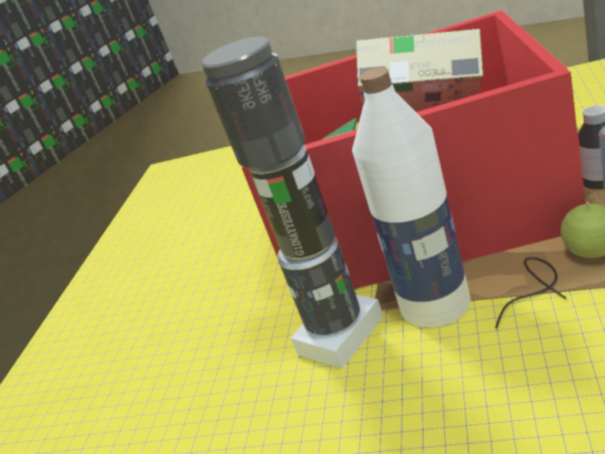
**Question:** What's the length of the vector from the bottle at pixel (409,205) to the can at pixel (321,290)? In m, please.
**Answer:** The distance is about 0.142 m.

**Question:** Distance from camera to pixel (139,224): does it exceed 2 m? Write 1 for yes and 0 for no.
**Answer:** 0

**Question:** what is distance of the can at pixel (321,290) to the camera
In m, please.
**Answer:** I'd estimate 0.767 m.

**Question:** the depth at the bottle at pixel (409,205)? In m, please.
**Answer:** Maybe 0.717 m.

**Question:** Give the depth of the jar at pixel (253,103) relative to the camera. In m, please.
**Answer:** Its depth is about 0.652 m.

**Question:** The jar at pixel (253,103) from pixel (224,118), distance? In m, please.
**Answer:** I'd say 0.039 m.

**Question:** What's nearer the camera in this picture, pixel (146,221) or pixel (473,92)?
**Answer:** Pixel (473,92) is the nearer one.

